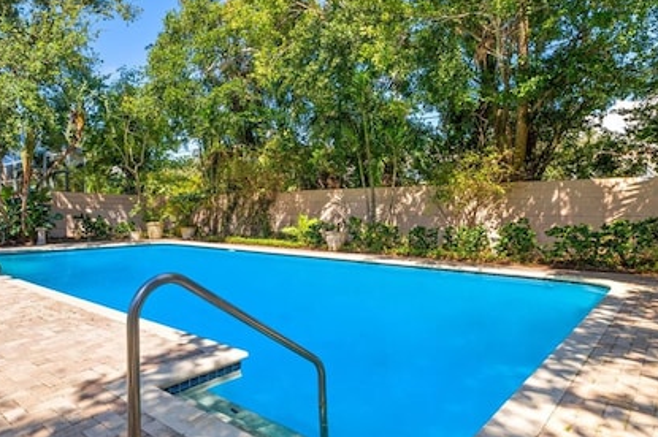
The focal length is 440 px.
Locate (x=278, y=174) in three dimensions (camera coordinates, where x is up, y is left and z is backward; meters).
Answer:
(1.58, 1.90, -15.90)

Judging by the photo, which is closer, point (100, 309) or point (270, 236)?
point (100, 309)

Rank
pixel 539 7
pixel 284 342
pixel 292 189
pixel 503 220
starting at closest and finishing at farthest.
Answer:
pixel 284 342
pixel 539 7
pixel 503 220
pixel 292 189

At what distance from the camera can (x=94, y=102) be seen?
1290 cm

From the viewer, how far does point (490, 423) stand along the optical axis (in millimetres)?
2969

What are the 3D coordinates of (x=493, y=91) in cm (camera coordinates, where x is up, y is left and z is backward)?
(311, -393, -1125)

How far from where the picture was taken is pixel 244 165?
51.9ft

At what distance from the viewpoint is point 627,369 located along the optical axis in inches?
157

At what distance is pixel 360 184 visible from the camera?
52.4 ft

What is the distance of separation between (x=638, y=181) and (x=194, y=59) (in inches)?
520

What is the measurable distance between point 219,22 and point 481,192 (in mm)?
10859

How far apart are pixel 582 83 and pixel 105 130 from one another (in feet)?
44.9

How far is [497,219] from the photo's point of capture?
1212 cm

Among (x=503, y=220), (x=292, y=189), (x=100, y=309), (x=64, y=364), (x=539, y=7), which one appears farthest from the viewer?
(x=292, y=189)

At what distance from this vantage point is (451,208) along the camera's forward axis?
12640 millimetres

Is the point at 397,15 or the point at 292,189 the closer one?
the point at 397,15

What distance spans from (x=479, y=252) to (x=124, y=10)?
13001 millimetres

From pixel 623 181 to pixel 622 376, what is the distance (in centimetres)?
834

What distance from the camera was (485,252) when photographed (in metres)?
11.4

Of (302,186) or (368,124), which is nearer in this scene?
(368,124)

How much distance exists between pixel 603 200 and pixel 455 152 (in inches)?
166

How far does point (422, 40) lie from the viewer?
405 inches

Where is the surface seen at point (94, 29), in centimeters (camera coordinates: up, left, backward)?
(556, 690, -1232)
